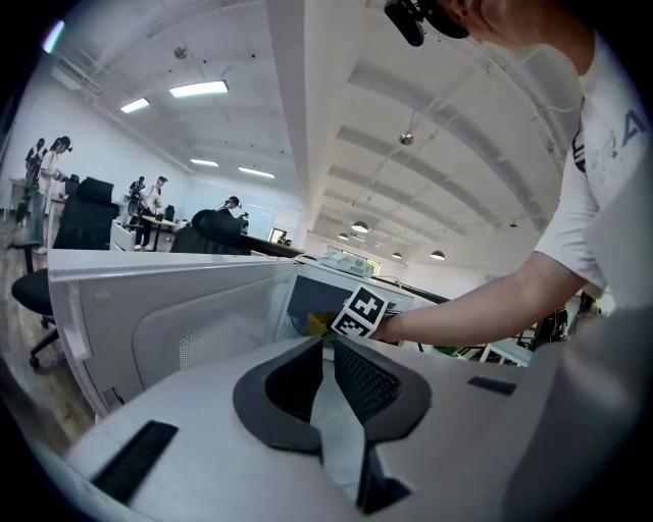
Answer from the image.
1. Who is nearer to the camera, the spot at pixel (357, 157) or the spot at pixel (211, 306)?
the spot at pixel (211, 306)
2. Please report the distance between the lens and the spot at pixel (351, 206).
19 ft
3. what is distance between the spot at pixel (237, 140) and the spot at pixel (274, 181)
6 ft
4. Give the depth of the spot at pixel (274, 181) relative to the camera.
16 ft
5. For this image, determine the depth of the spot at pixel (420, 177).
11 ft
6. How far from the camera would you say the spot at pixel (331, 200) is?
20 ft
